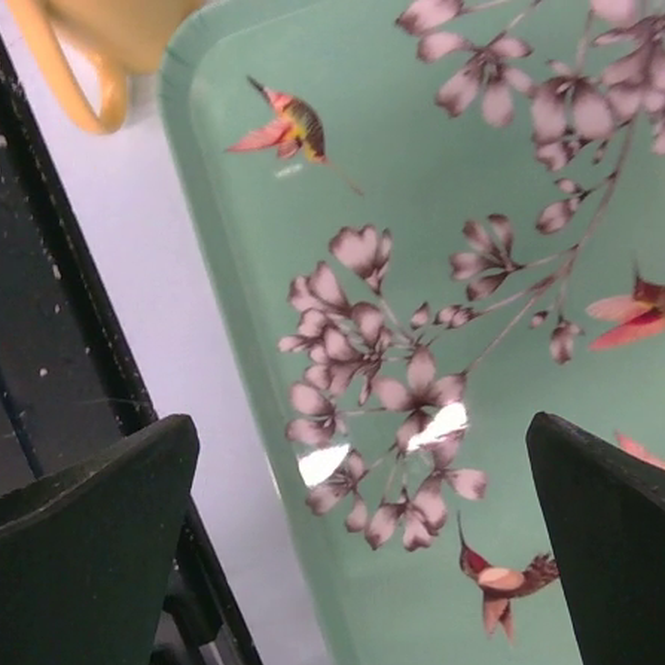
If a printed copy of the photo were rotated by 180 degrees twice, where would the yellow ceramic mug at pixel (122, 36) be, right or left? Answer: Left.
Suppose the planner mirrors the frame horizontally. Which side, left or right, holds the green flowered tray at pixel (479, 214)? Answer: Left.
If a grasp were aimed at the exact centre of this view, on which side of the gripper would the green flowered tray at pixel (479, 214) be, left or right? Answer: Right.
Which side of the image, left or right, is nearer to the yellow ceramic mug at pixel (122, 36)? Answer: Left.
